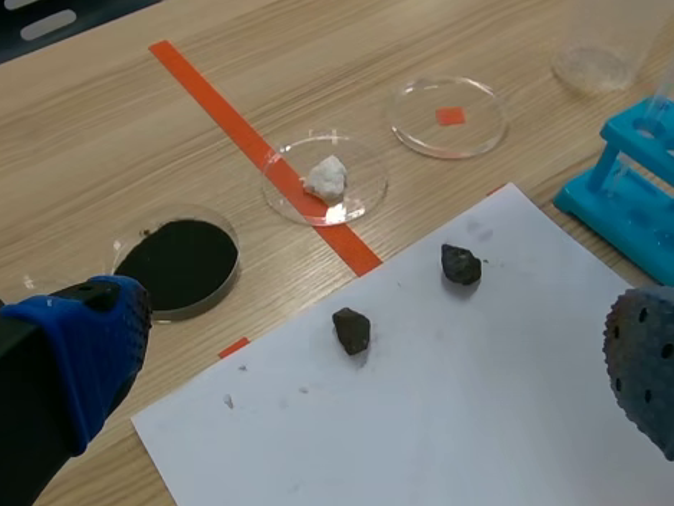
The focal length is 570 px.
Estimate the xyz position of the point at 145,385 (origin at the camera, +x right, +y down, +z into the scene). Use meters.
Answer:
(-0.111, 0.077, 0.317)

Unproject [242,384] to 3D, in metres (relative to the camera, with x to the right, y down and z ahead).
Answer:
(-0.055, 0.076, 0.318)

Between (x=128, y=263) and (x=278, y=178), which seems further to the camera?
(x=278, y=178)

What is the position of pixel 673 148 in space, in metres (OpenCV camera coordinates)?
(0.196, -0.060, 0.341)

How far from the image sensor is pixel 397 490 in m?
0.282

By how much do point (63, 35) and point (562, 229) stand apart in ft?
3.328

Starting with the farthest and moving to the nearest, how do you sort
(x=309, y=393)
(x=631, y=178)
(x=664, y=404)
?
(x=631, y=178), (x=309, y=393), (x=664, y=404)

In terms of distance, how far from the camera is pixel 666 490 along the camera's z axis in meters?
0.283

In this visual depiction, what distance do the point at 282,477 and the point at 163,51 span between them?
1.322 feet

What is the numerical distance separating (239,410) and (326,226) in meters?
0.143

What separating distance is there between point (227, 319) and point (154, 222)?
10.0 centimetres

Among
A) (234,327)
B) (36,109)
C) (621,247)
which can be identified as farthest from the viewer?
(36,109)

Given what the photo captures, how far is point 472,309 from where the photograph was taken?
349mm

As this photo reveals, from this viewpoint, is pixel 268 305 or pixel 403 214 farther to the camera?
pixel 403 214

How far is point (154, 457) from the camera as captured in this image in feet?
0.954

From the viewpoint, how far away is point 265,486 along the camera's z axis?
0.282 m

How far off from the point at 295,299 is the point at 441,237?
0.354 ft

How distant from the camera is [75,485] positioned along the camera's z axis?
281 millimetres

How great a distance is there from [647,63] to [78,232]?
48.0 centimetres

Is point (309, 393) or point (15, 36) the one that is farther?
point (15, 36)

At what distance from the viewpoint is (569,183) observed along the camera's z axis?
0.393 meters

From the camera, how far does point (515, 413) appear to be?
0.309 meters

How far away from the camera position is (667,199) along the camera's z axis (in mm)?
388
